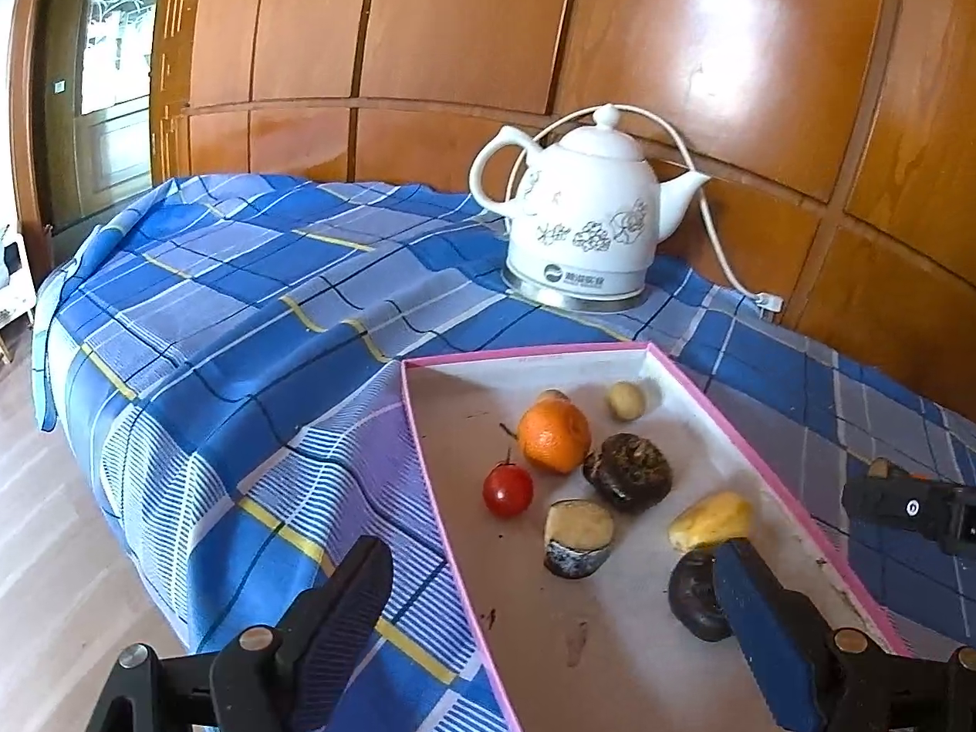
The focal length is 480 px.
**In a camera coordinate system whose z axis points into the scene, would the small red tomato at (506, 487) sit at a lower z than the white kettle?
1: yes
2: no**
1: yes

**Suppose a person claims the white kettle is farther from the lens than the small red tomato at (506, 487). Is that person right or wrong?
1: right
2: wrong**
1: right

